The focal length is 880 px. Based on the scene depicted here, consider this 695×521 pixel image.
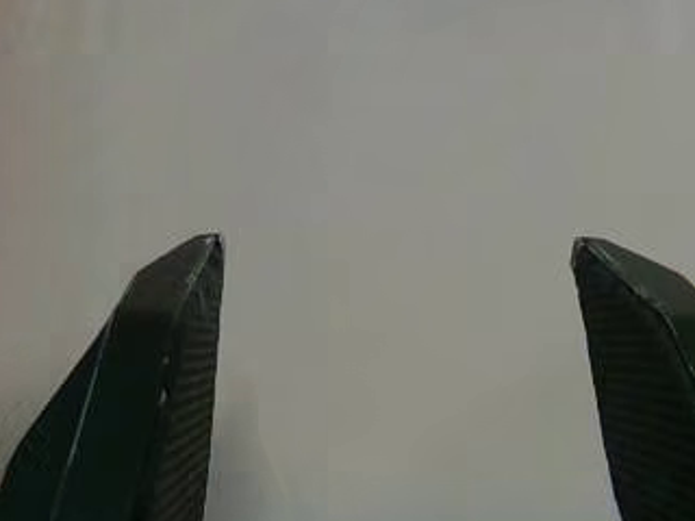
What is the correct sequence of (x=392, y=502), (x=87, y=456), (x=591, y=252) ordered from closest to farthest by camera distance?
(x=87, y=456) → (x=591, y=252) → (x=392, y=502)

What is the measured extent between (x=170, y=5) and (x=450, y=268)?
18.8cm

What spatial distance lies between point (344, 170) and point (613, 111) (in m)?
0.111

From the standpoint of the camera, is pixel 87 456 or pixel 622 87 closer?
pixel 87 456

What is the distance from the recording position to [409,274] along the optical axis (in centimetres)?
32.4

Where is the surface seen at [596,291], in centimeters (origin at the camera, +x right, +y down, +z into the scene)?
(3.0, 0.4, 10.9)

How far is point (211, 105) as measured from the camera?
36.9 cm

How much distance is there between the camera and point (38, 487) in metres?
0.073

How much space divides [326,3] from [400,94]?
0.210 ft

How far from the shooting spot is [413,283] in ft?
1.057

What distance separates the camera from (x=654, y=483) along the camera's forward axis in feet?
0.295

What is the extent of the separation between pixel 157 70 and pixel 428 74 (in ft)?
0.396

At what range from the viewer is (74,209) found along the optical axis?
34.9 cm

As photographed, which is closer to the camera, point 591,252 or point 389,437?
point 591,252

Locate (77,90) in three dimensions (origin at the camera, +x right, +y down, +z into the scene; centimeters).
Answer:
(-12.1, -7.6, 37.9)

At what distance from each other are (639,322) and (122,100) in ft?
1.048

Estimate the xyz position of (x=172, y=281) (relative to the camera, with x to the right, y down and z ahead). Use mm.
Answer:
(-19, 2, 96)

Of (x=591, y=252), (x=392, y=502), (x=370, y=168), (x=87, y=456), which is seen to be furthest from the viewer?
(x=370, y=168)

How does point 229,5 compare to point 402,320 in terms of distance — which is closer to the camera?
point 402,320

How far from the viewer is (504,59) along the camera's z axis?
0.365 m

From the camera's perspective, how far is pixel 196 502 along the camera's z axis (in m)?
0.091

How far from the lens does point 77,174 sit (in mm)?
357

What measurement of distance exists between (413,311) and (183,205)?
0.102 meters
